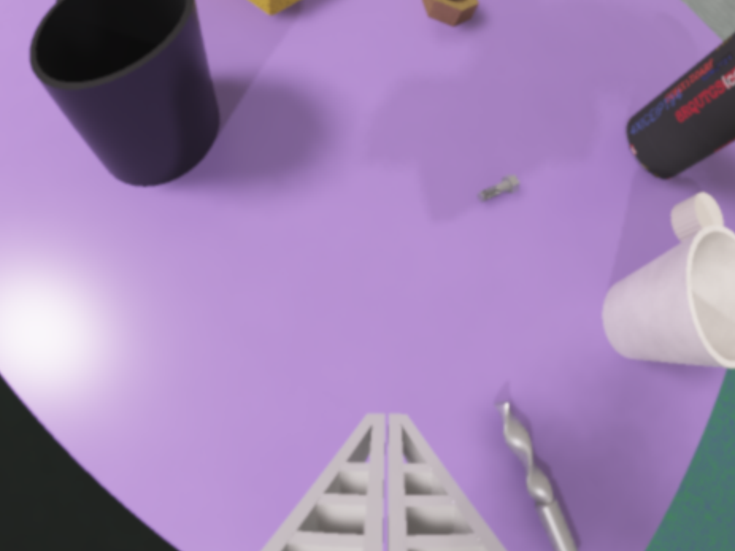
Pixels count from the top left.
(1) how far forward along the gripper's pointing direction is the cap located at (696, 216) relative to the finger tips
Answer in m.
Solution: 0.153 metres
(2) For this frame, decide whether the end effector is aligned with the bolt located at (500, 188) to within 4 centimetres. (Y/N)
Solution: N
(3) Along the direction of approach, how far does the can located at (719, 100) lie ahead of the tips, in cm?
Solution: 11.2 centimetres
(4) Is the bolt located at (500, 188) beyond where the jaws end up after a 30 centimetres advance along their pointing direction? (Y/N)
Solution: N
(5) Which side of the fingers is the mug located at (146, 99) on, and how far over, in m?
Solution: Left 0.091 metres
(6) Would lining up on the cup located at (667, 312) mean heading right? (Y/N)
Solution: Y
